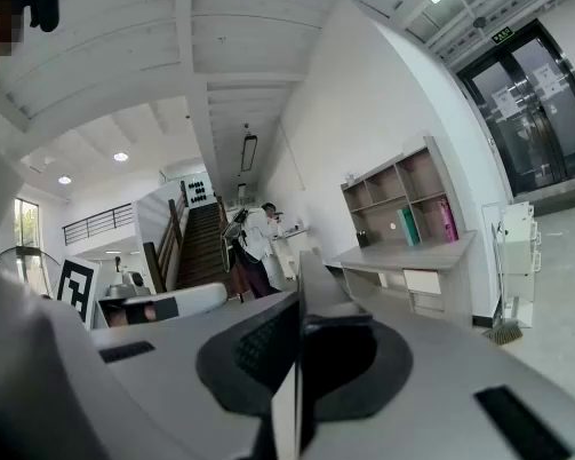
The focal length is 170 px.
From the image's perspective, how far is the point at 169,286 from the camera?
121.45 inches

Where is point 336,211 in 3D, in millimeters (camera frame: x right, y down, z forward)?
(558, -210, 1908)

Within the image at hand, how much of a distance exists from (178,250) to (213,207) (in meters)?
2.569

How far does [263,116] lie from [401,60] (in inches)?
86.09

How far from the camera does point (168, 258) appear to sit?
11.566 ft

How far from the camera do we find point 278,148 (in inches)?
116.01

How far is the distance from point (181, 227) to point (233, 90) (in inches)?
180.27

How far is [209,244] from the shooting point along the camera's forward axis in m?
4.632

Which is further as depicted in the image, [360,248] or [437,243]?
[360,248]

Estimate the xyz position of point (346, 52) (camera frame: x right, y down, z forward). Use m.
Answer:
(0.458, -1.468, 0.948)

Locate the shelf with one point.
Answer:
(401, 203)

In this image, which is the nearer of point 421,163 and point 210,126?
point 421,163

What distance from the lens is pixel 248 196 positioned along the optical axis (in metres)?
5.503

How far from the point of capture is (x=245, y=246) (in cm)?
209.0

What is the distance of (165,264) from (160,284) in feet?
2.329

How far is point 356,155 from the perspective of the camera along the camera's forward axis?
1348 millimetres

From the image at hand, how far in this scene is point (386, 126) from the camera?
96.7 centimetres

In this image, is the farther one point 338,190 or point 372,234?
point 338,190
